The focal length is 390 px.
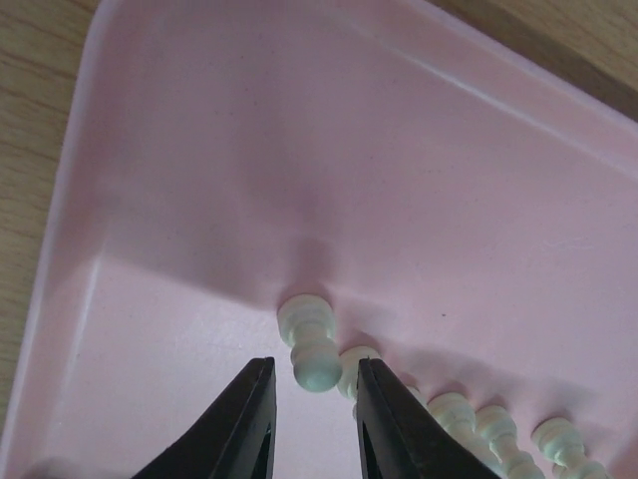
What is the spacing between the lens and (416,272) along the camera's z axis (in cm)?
11.5

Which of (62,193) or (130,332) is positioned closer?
(62,193)

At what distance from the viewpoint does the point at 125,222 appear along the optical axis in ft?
0.316

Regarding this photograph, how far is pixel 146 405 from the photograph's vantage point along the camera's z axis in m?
0.117

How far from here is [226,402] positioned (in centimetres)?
6.9

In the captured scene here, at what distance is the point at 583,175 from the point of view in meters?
0.111

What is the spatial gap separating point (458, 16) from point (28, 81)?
0.099 metres

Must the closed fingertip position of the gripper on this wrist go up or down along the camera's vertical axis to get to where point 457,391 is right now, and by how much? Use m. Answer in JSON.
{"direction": "down", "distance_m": 0.018}

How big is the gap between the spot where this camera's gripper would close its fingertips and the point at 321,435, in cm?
4.9

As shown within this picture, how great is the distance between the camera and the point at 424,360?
5.02 inches

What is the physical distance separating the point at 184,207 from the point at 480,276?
88 mm

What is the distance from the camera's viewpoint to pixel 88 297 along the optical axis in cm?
10.2

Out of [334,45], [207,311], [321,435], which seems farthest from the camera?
[321,435]

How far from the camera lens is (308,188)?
0.330 feet

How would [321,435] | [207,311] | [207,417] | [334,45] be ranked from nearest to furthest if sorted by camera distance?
[207,417] → [334,45] → [207,311] → [321,435]

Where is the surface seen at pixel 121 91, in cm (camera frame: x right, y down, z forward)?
(-4.2, -3.3, 8.4)

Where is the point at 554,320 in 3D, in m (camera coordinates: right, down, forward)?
(0.081, 0.027, 0.130)

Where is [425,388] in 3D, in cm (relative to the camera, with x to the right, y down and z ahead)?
(3.7, 5.0, 13.2)

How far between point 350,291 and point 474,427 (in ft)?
0.215

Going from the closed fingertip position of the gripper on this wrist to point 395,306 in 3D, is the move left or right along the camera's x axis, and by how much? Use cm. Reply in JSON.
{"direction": "right", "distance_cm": 2.3}

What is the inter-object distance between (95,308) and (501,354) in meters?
0.127

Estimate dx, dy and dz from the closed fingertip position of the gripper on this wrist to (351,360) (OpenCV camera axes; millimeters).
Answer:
(10, 1, 22)

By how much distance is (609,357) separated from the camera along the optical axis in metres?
0.140

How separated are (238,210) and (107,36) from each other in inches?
1.79

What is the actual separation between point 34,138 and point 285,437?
11.3 centimetres

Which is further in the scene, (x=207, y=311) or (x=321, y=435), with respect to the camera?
(x=321, y=435)

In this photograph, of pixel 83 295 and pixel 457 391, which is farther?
pixel 457 391
